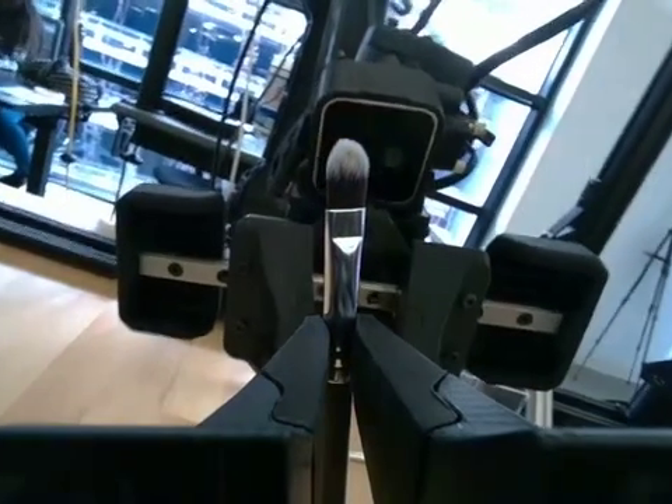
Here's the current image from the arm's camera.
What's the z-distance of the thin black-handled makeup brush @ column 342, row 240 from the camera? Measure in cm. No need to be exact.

about 10 cm

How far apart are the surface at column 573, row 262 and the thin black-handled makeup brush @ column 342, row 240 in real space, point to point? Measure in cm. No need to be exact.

about 13 cm

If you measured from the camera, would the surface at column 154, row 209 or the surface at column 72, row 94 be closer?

the surface at column 154, row 209

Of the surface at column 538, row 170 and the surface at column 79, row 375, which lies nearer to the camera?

the surface at column 79, row 375

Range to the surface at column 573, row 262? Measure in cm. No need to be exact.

about 19 cm

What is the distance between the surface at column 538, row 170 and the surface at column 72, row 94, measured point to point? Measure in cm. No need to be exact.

about 245 cm

